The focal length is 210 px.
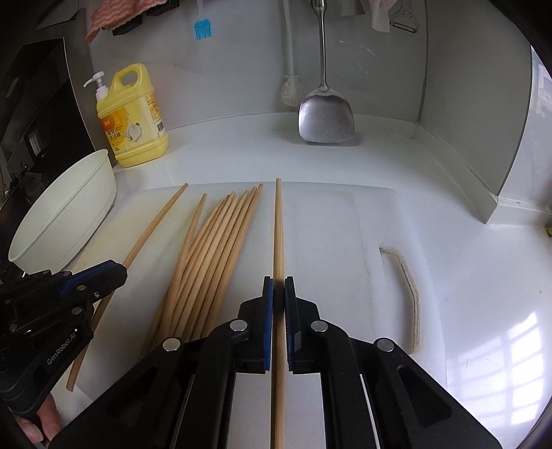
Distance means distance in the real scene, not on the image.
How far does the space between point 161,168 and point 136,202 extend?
0.119m

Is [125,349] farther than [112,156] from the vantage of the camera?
No

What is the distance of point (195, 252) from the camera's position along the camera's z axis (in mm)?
172

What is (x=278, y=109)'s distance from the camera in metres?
0.366

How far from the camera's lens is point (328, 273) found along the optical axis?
15.7 cm

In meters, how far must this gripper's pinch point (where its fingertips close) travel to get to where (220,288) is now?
0.048

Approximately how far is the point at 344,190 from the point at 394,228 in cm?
7.0

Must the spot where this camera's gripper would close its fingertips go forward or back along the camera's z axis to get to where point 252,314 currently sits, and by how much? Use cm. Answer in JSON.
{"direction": "back", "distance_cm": 4.2}

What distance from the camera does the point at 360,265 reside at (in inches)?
6.26

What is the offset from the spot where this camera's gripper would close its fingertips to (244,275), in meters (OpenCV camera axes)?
(-0.026, -0.006, 0.032)

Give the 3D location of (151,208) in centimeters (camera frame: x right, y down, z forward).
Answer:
(-16.0, -3.5, 23.5)

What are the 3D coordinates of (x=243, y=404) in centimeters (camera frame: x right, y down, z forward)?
(-2.1, 10.2, 9.8)

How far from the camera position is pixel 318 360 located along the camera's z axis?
66 mm

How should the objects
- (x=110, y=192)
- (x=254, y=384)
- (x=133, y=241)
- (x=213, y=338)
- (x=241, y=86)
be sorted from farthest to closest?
1. (x=241, y=86)
2. (x=110, y=192)
3. (x=133, y=241)
4. (x=254, y=384)
5. (x=213, y=338)

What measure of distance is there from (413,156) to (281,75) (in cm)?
28.3

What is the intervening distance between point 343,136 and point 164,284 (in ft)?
1.071

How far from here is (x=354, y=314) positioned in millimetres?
133

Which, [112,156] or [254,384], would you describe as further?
[112,156]

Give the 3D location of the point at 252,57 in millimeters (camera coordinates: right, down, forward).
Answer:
(-46, -330, 287)

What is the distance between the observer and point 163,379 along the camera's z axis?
48mm

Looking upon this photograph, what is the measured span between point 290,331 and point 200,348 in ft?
0.117

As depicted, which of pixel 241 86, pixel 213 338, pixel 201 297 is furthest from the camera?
pixel 241 86

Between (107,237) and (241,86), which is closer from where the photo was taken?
(107,237)

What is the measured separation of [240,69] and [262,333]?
16.74 inches

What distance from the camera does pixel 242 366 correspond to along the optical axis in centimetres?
6.5

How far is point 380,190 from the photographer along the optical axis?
0.221 m

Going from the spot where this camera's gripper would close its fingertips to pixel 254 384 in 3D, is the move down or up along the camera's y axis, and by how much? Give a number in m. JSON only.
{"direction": "down", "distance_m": 0.055}
